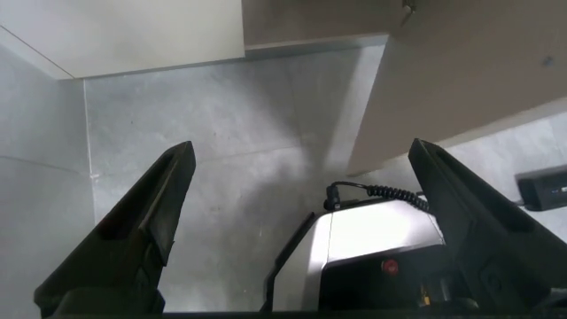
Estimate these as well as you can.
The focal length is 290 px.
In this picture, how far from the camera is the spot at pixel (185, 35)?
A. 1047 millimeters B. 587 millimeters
B
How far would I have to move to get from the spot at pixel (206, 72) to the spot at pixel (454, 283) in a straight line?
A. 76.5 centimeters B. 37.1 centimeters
A
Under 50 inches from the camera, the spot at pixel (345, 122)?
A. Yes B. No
A
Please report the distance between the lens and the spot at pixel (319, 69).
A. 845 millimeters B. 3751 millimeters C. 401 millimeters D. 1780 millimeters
A
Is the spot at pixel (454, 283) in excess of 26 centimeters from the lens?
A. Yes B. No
A
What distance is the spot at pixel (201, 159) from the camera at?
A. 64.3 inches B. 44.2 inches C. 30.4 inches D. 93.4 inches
C
